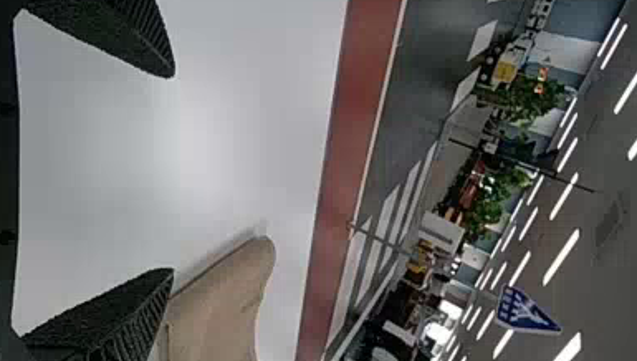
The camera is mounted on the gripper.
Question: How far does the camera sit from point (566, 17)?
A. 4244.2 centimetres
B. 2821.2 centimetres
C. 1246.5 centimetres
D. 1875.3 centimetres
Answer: C.

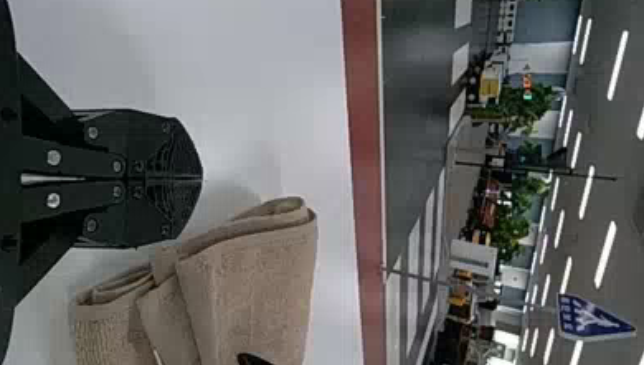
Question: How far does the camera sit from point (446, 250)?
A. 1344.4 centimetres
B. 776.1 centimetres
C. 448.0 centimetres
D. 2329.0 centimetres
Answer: B.

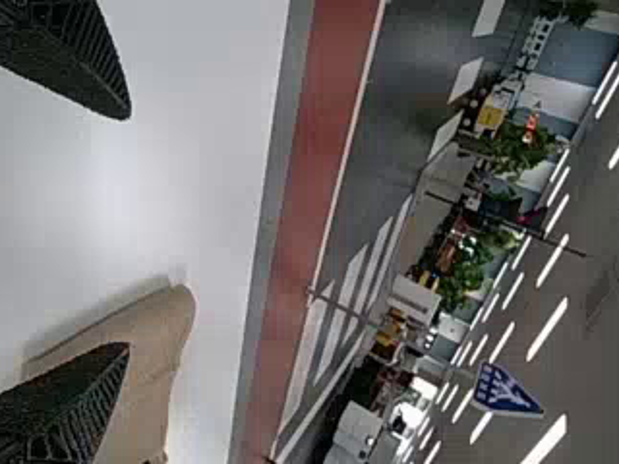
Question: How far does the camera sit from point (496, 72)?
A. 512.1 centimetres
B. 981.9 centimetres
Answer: B.

